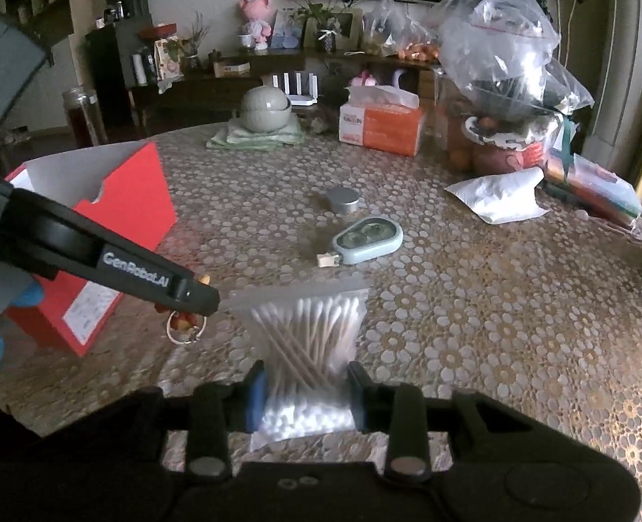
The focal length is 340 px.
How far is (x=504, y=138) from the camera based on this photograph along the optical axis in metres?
0.41

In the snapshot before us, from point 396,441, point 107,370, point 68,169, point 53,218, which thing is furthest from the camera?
point 68,169

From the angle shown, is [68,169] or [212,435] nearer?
[212,435]

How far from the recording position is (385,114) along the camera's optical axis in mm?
488

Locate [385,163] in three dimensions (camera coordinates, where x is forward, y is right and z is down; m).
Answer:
(0.497, 0.097, -0.148)

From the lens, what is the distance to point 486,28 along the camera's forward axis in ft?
1.16

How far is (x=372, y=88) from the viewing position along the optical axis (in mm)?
503

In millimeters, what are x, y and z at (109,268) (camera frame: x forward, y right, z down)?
(103, -74, 1)

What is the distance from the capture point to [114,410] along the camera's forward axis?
69 millimetres

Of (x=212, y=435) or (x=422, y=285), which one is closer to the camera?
(x=212, y=435)

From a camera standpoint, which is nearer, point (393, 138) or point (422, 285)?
point (422, 285)

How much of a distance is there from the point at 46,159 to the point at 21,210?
0.41 m

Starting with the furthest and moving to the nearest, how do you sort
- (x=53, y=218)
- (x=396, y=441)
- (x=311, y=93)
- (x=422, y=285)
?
(x=311, y=93) > (x=422, y=285) > (x=53, y=218) > (x=396, y=441)

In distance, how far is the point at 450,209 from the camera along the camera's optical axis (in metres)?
0.41

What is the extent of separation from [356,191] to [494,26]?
32.5 centimetres

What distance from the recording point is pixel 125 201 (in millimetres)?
288

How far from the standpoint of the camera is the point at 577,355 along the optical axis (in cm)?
24.1

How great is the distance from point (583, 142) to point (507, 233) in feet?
5.11

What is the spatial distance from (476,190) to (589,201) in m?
0.22

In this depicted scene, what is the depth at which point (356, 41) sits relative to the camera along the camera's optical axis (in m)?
1.63

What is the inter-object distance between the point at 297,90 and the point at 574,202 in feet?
5.70

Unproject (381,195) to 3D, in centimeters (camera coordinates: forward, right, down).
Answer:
(42.6, 7.7, -8.4)

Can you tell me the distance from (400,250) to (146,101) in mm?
2453
